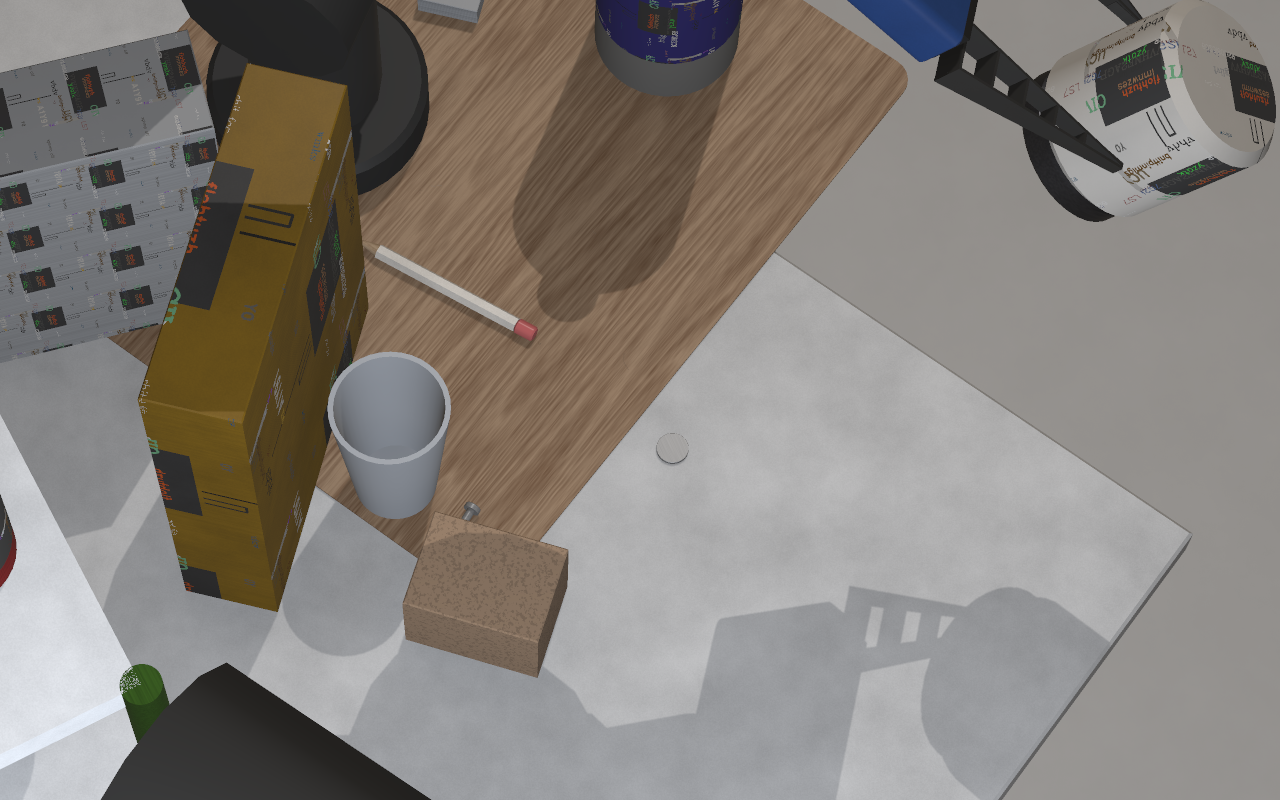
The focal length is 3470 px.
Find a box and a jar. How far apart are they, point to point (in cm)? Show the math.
Box: at (258, 337), depth ≈ 172.8 cm
Jar: at (1157, 111), depth ≈ 169.2 cm
Difference across the image ≈ 45.6 cm
Depth difference = 172.8 - 169.2 = 3.6 cm
Total distance = √(difference across the image² + depth difference²) = √(45.6² + 3.6²) = 45.7 cm
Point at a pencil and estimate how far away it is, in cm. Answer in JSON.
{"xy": [452, 290], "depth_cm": 203.0}
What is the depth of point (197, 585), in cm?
194.5
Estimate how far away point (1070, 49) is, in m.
2.980
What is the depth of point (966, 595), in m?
1.973
